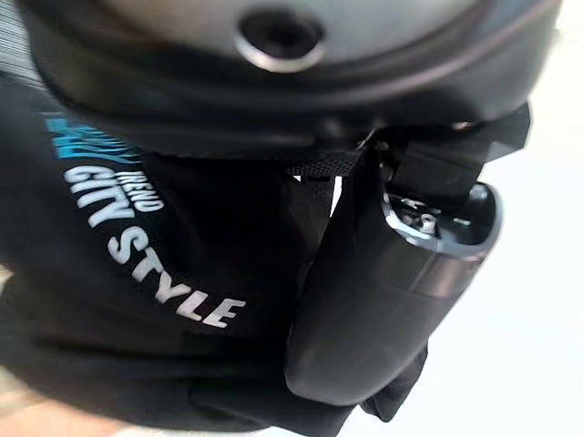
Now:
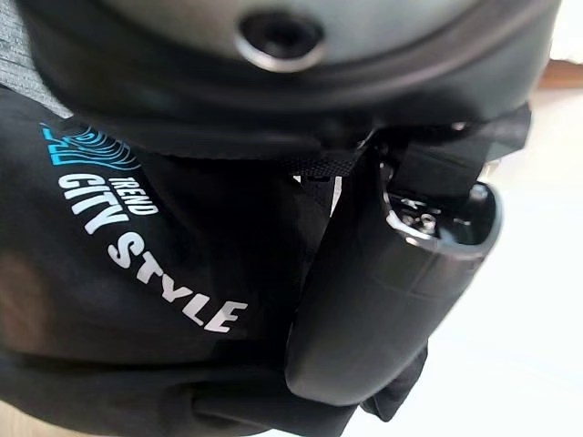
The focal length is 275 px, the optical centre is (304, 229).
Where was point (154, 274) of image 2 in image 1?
moved
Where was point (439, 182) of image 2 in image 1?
on the gripper
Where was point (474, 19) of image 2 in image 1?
on the gripper
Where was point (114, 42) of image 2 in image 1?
on the gripper
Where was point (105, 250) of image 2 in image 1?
moved
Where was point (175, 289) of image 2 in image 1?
moved
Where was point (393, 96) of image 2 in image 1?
on the gripper
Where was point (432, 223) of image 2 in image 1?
on the gripper
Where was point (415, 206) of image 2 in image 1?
on the gripper
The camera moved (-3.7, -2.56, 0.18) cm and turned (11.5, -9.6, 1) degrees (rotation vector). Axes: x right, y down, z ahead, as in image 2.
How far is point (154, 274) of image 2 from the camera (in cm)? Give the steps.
In image 1: it moved, so can't triangulate
Depth by eye ≈ 11.3 cm
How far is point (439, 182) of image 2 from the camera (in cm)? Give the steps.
In image 1: it moves with the camera, so can't triangulate
Depth by eye ≈ 6.4 cm
